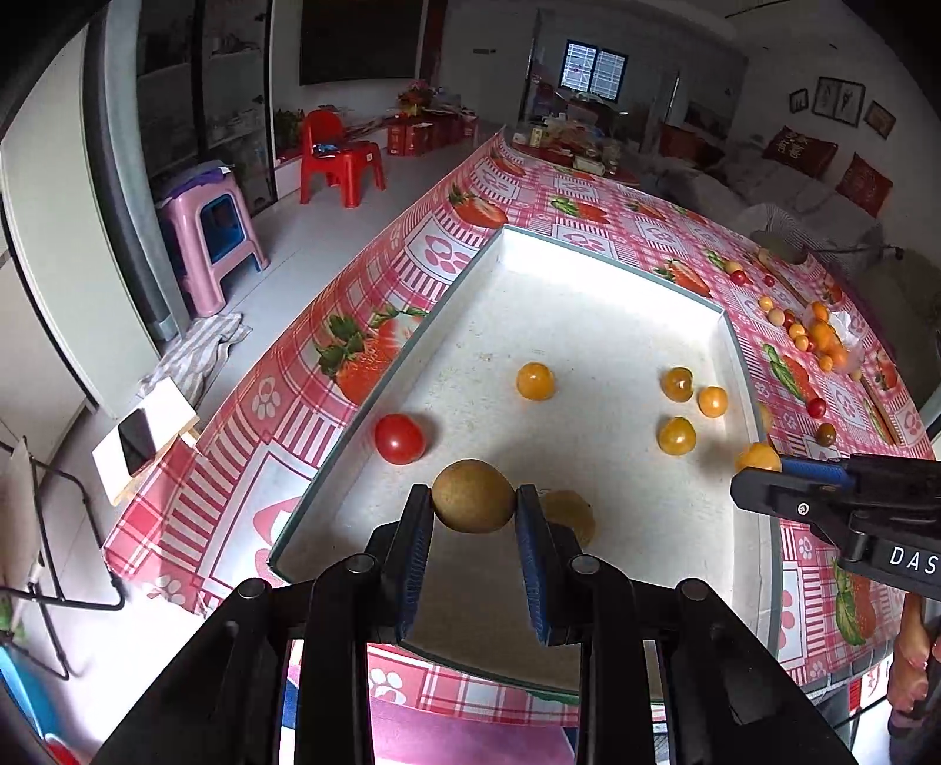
Q1. Give your best guess for how wide the red cherry tomato at pixel (400, 439) is. Answer in centimeters. Just the number.
A1. 2.1

Q2. In the real world, how wide is the brown round fruit at pixel (471, 495)? Answer in centimeters. Just the number.
A2. 2.7

Q3. Tell me the distance between the white tray at pixel (606, 325) and the red cherry tomato at pixel (400, 439). Answer in centimeters. Just the number.
A3. 18.5

Q4. hey which is further back, the red cherry tomato at pixel (400, 439) or the white tray at pixel (606, 325)
A4. white tray

